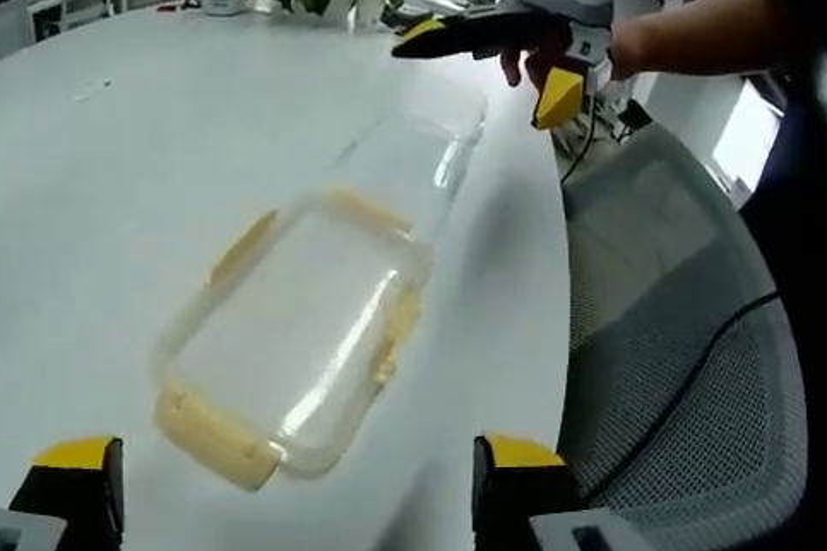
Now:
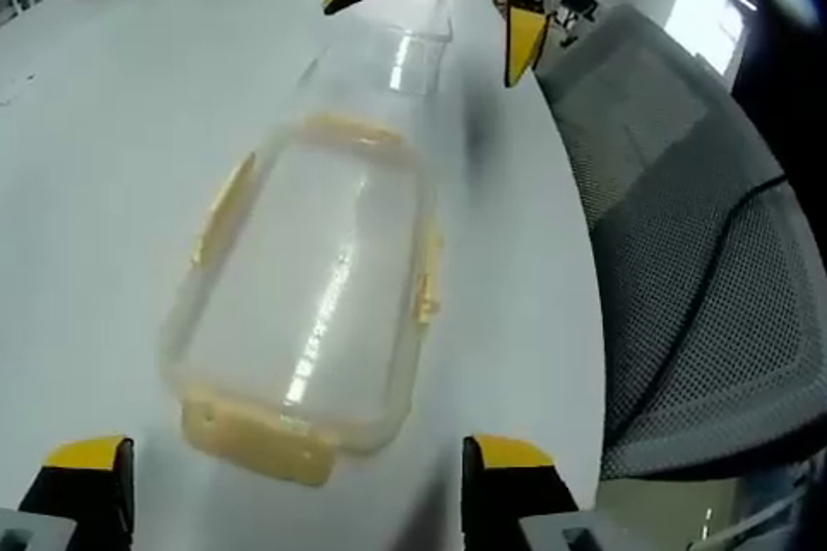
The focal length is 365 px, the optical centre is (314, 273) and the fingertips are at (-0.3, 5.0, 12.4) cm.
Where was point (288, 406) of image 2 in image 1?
[248, 417]
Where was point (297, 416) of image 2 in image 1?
[252, 427]
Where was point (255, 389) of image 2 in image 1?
[225, 397]
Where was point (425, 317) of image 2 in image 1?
[383, 376]
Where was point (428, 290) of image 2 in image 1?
[392, 354]
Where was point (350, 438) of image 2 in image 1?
[292, 458]
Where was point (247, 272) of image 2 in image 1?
[246, 305]
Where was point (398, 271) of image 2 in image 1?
[373, 336]
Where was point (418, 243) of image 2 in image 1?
[396, 314]
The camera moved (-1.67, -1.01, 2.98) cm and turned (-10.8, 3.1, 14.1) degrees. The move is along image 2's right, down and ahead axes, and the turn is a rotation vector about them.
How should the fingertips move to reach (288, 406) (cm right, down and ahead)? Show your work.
Match in image 1: (248, 417)
Lens distortion: too large to triangulate
Depth by eye ≈ 14.5 cm
Right of the camera ≈ -1.1 cm
Down from the camera ≈ 5.6 cm
Offset = (right, down, depth) - fingertips = (-1.1, 5.6, 14.5) - (-0.3, 5.0, 12.4) = (-0.8, 0.6, 2.1) cm
Would the fingertips close on that exact spot? no
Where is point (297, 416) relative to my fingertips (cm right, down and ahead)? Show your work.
Match in image 1: (252, 427)
Lens distortion: too large to triangulate
Depth by eye ≈ 14.3 cm
Right of the camera ≈ -0.7 cm
Down from the camera ≈ 6.0 cm
Offset = (right, down, depth) - fingertips = (-0.7, 6.0, 14.3) - (-0.3, 5.0, 12.4) = (-0.4, 1.0, 1.9) cm
Would the fingertips close on that exact spot? no
